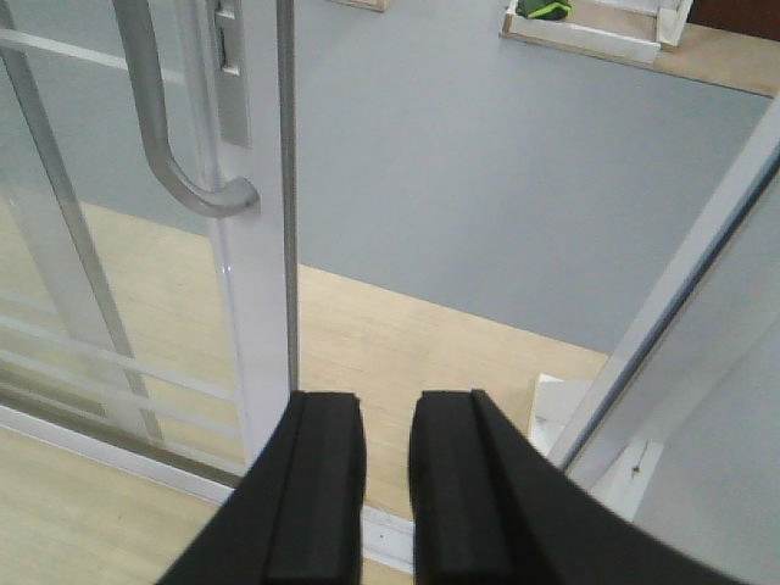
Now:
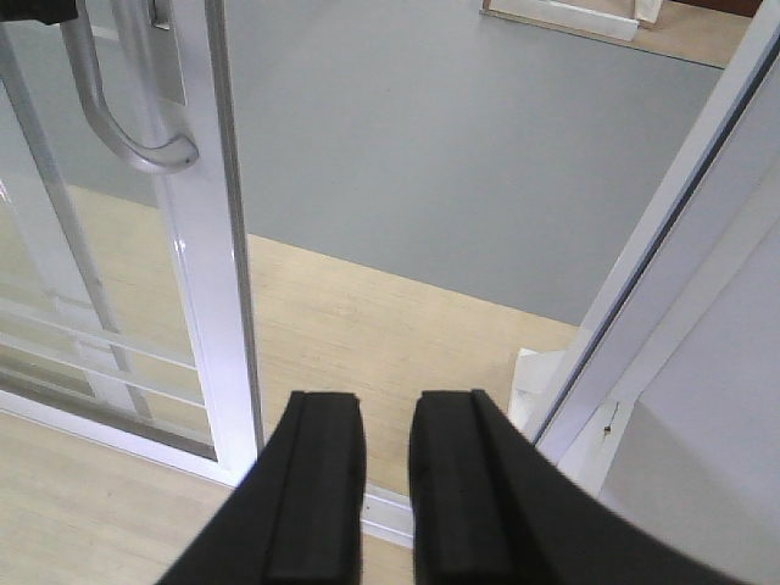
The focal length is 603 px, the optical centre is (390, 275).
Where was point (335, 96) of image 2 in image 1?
[354, 116]
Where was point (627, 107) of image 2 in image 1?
[648, 130]
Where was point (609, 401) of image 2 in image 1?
[639, 439]
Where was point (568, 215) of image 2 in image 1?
[589, 238]
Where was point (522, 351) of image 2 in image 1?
[542, 377]
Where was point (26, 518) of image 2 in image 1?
[33, 540]
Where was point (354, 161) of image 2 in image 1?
[372, 181]
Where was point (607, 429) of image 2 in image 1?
[635, 469]
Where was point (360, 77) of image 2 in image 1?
[379, 97]
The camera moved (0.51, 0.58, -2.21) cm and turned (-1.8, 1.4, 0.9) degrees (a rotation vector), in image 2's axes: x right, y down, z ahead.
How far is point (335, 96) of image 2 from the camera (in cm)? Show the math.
Match in image 1: (354, 116)
Lens distortion: small
Corrected for the turn = (354, 116) rotated by (1.8, -1.4, -0.9) degrees = (336, 96)
Parallax in x = 336 - 335 = 1 px, too small to triangulate
Depth ≈ 200.5 cm
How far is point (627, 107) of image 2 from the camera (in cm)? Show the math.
Match in image 1: (648, 130)
Lens distortion: small
Corrected for the turn = (648, 130) rotated by (1.8, -1.4, -0.9) degrees = (630, 107)
Parallax in x = 630 - 627 = 3 px, too small to triangulate
Depth ≈ 216.0 cm
